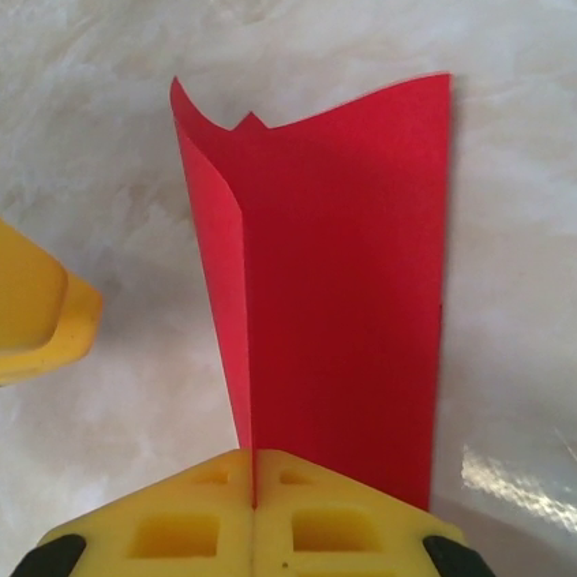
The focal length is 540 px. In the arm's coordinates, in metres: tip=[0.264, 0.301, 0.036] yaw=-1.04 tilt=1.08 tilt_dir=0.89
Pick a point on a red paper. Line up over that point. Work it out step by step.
Red paper: pixel (319, 210)
Where the gripper would land: (327, 493)
Gap right in the image ≈ 0.007 m
Gap up in the image ≈ 0.067 m
Image right, in the arm's axes = (cos(yaw), sin(yaw)) = (cos(-1.04), sin(-1.04)) = (0.506, -0.862)
Image up, in the arm's axes = (-sin(yaw), cos(yaw)) = (0.862, 0.506)
Move = gap right × image right + gap up × image up = 0.007 × (0.506, -0.862) + 0.067 × (0.862, 0.506) = (0.061, 0.028) m
Target = tip + move = (0.264, 0.301) + (0.061, 0.028) = (0.325, 0.329) m
Distance to move = √(0.061² + 0.028²) = 0.067 m
Already lined up (within 0.02 m)? 0.067 ≥ 0.02, so no
